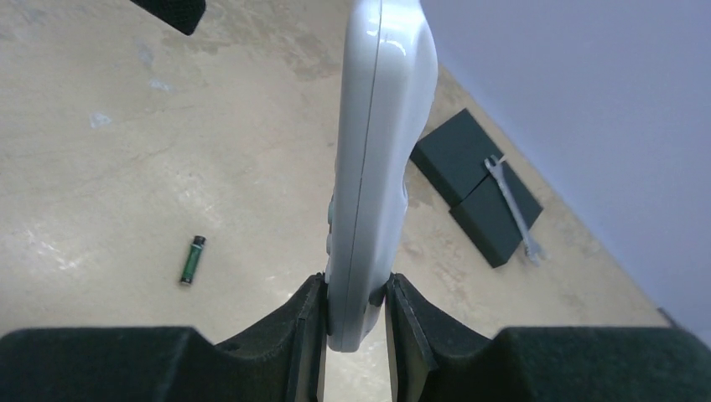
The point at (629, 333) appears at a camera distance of 3.3 cm.
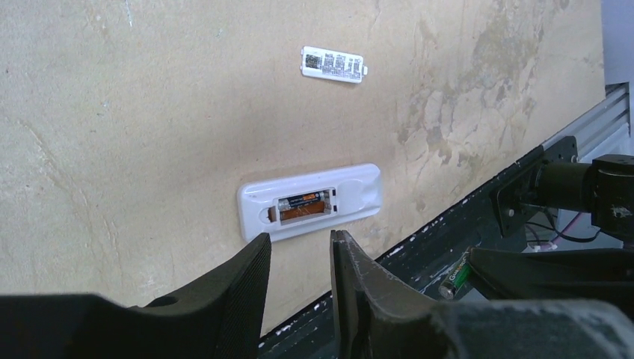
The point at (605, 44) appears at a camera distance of 53.8 cm.
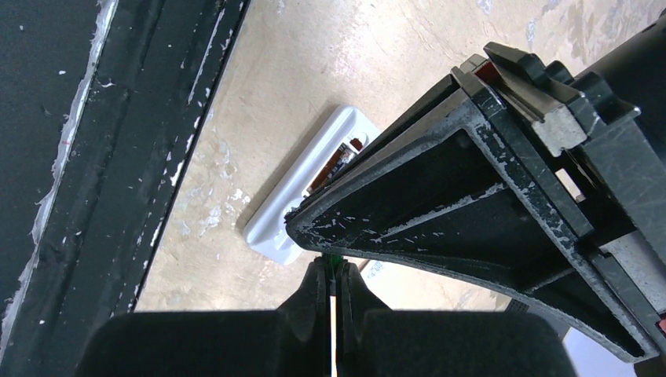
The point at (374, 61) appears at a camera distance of 26.8 cm.
